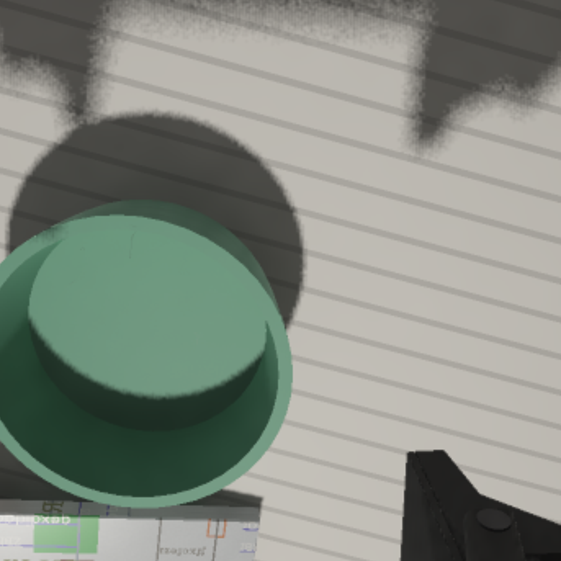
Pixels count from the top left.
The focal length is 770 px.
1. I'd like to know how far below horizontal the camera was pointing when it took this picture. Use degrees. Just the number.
69
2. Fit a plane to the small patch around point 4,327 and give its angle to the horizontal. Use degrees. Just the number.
82
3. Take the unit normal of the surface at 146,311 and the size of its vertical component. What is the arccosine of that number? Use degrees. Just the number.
0
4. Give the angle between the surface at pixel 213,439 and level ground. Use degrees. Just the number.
81
